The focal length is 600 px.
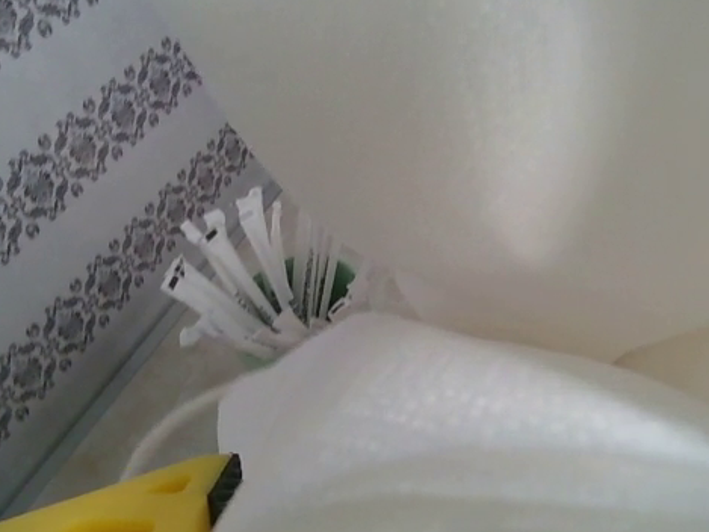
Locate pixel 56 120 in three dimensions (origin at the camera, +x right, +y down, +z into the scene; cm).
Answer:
(-27.4, -13.4, 53.7)

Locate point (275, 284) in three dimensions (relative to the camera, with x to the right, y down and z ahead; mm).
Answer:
(-60, 14, 450)

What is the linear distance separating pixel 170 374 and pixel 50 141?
10.07 inches

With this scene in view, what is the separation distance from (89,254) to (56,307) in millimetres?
62

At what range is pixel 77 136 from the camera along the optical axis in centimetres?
56.0

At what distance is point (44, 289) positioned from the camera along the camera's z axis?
55.9 centimetres

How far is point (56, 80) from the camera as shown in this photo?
52.9 centimetres

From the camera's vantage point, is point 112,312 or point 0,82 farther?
point 112,312

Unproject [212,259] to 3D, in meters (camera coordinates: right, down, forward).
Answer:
(-0.103, -0.005, 0.429)

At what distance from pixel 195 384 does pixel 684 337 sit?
1.830ft

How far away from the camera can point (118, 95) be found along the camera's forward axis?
591 mm

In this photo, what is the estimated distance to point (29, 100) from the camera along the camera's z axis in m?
0.510

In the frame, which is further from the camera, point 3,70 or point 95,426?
point 95,426

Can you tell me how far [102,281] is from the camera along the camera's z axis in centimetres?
61.7

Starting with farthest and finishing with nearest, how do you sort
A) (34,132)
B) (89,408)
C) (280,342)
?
(89,408) → (34,132) → (280,342)

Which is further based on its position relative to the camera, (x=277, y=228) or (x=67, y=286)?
(x=67, y=286)

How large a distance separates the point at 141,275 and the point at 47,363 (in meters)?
0.137

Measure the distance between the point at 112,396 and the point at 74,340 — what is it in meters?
0.071

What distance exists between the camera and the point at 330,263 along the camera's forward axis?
455 millimetres

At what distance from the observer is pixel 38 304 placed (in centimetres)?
55.7

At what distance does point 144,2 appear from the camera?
0.594 m

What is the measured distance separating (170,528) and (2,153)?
1.737ft

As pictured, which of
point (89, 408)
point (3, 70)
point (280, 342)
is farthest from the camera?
point (89, 408)
